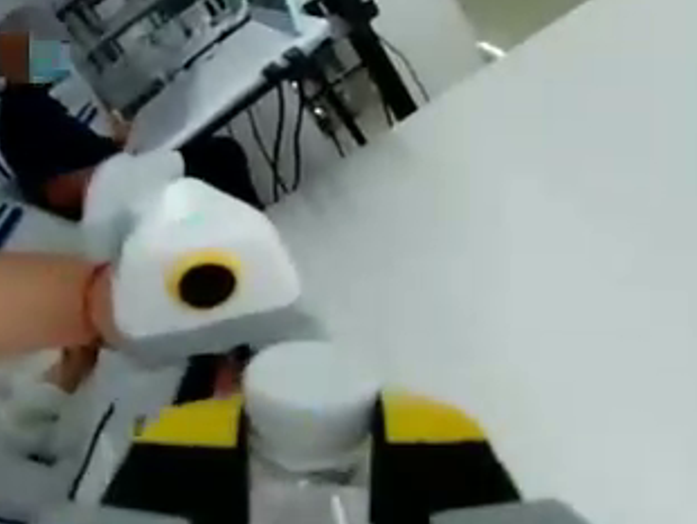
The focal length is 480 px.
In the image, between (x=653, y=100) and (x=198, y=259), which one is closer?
(x=198, y=259)

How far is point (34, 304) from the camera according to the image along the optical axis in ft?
0.823

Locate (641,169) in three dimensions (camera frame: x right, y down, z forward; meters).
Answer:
(0.211, -0.057, 0.286)

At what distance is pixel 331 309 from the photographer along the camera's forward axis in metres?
0.361

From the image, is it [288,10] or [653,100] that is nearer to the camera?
[653,100]

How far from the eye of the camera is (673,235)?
0.791ft

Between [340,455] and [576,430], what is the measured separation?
156 millimetres

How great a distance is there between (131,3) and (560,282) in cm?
500.9

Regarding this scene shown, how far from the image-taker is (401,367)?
11.46 inches

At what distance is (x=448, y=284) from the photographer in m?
0.320

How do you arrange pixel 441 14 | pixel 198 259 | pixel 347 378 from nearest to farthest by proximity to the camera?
pixel 347 378 < pixel 198 259 < pixel 441 14

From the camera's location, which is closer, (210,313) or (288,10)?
(210,313)

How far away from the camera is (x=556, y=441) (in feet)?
0.683

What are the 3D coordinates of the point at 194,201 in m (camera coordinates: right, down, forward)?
(-0.060, -0.023, 0.175)

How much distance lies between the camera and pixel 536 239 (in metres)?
0.304

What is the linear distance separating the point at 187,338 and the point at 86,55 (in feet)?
15.718

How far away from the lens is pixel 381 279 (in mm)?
357

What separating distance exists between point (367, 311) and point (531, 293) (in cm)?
11.9

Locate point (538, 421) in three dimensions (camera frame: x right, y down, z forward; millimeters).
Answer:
(98, 85, 221)

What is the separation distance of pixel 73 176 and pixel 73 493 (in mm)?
1061

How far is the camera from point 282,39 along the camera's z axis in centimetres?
42.0

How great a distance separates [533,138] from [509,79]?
0.122 m

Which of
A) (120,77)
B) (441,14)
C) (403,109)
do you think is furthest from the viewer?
(120,77)
